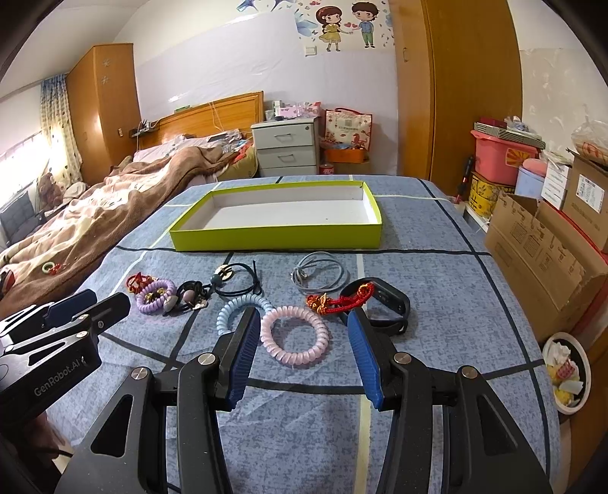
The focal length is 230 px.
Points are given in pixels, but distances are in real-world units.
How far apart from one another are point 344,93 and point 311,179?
147.6 cm

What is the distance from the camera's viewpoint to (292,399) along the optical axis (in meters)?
0.135

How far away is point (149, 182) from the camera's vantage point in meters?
0.987

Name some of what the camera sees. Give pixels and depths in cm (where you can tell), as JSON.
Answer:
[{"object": "pink spiral coil hair tie", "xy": [295, 335]}, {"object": "black wristband", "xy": [387, 301], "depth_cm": 19.5}, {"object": "grey elastic band", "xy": [317, 276]}]

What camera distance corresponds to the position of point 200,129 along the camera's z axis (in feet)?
5.492

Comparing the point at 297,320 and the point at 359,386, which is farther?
the point at 297,320

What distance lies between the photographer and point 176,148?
148.8 cm

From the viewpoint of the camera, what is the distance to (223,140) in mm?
1456

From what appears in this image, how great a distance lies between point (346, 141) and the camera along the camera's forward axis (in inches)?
59.99

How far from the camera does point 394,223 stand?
0.307 m

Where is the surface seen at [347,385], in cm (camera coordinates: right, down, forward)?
(3.1, 8.9, 14.1)

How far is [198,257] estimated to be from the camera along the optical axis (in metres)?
0.282

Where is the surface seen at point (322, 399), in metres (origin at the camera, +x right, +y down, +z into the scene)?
(0.013, 0.096, 0.134)

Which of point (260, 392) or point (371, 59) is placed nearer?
point (260, 392)

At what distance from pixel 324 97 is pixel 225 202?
1586mm

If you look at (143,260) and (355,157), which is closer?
(143,260)

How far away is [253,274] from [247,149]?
1393 mm

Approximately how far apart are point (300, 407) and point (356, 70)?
6.380 feet
